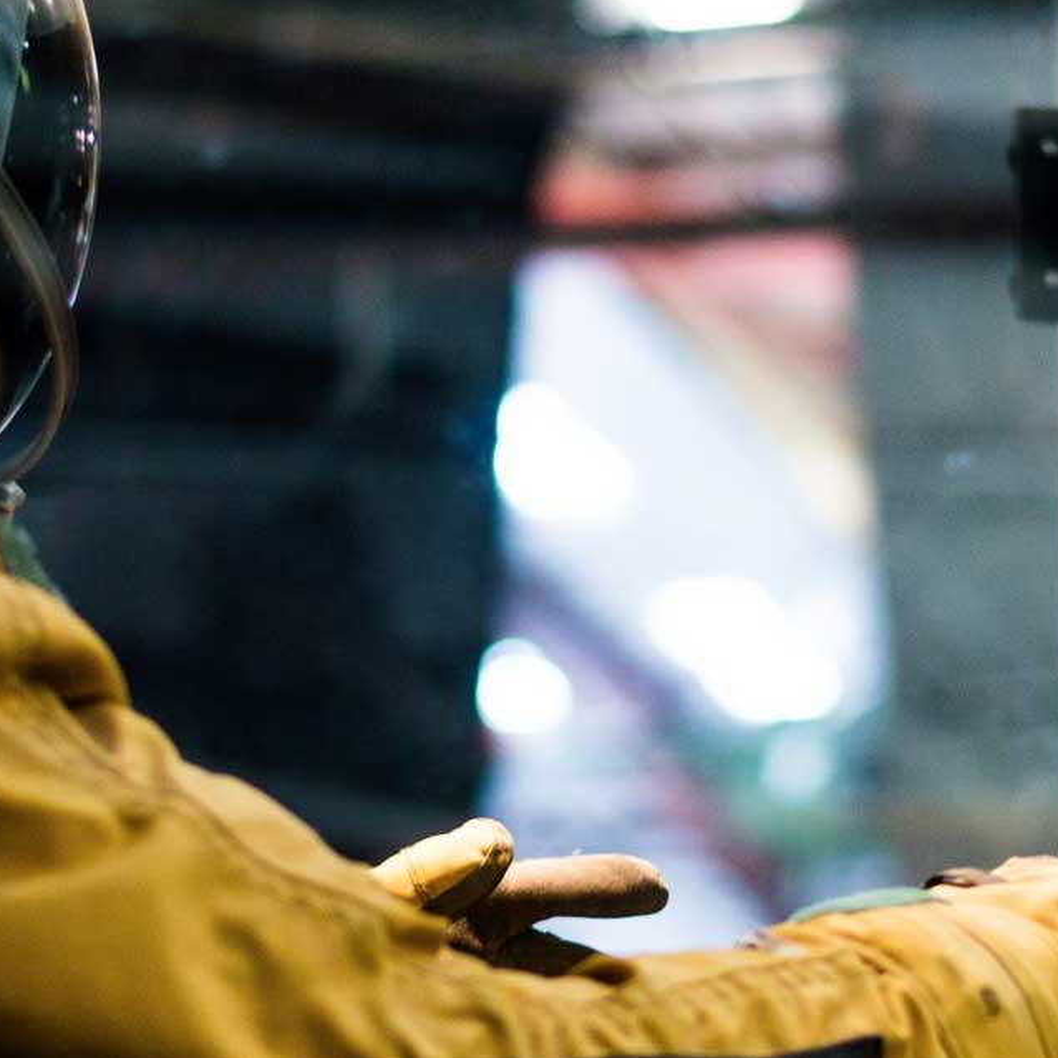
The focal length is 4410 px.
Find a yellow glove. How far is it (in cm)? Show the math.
Position in the image: (516, 892)
Opposite edges: (373, 876), (664, 906)
Size in the image = √((664 − 373)² + (906 − 876)²) = 293 px
True size ≈ 12.1 cm
Depth = focal length × true size ÷ size in the image = 4410 × 12.1 ÷ 293 = 182.1 cm
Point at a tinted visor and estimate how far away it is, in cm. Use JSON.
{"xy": [33, 116], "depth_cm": 175.4}
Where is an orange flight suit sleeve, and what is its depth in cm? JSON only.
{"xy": [247, 957], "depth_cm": 139.1}
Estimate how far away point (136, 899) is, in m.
1.376
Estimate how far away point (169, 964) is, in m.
1.371
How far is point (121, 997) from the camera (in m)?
1.365
